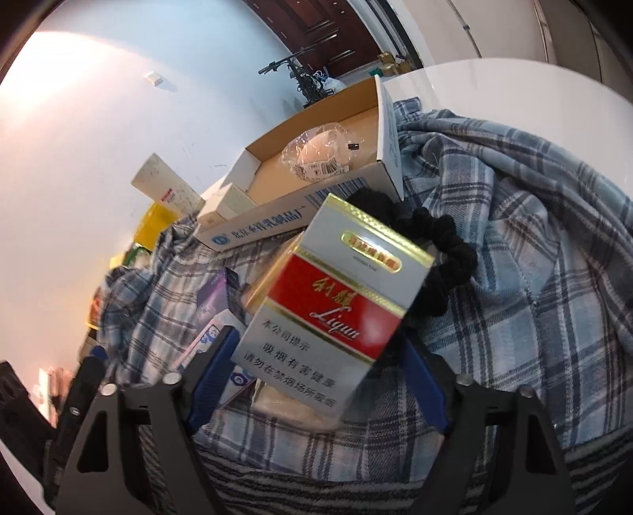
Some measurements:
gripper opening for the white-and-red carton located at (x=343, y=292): 48 mm.
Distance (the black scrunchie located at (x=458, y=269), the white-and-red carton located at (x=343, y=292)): 54 mm.
